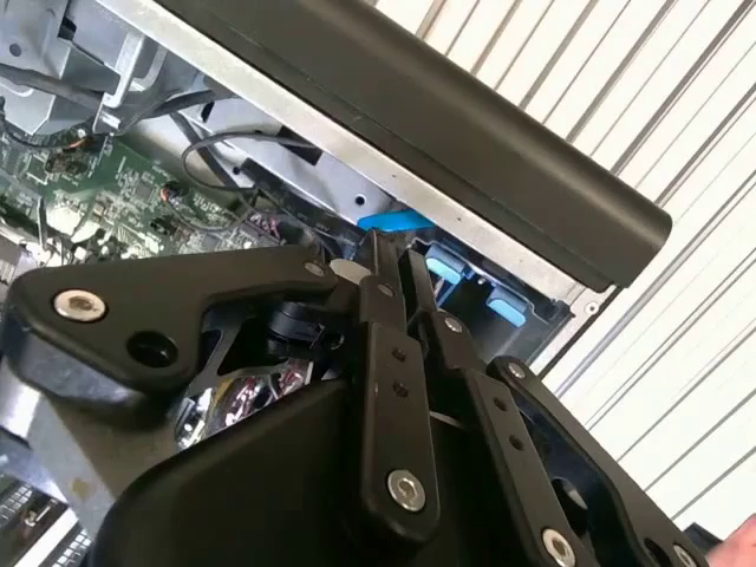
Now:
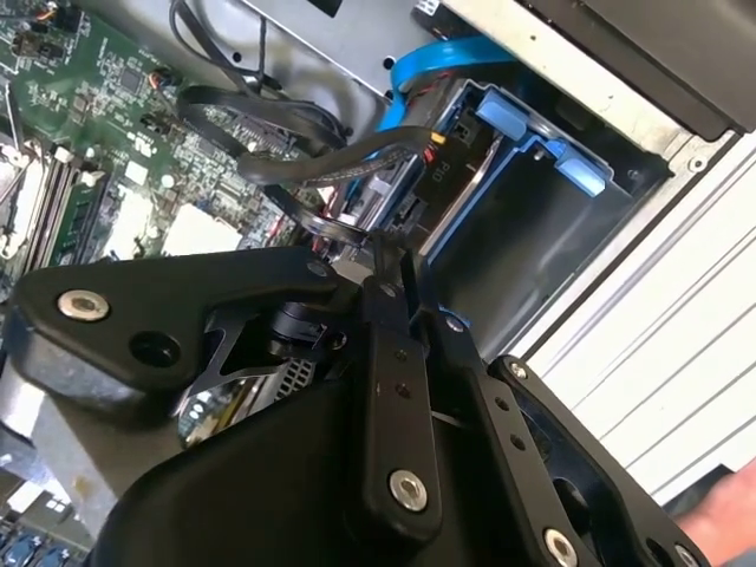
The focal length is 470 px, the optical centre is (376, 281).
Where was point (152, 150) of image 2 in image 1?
[160, 247]
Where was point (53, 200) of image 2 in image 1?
hidden
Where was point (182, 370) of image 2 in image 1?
on the gripper
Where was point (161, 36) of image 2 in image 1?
[171, 153]
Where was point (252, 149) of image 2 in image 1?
[247, 247]
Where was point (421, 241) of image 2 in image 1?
hidden
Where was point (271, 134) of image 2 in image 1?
[264, 236]
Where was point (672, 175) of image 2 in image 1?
[574, 316]
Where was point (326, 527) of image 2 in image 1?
on the gripper
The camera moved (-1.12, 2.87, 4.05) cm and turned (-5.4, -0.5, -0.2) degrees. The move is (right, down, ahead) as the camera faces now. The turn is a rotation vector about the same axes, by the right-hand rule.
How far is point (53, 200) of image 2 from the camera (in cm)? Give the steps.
In image 1: hidden, so can't triangulate
Depth ≈ 31.9 cm
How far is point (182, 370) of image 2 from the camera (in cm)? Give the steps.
In image 1: it moves with the camera, so can't triangulate
Depth ≈ 7.0 cm
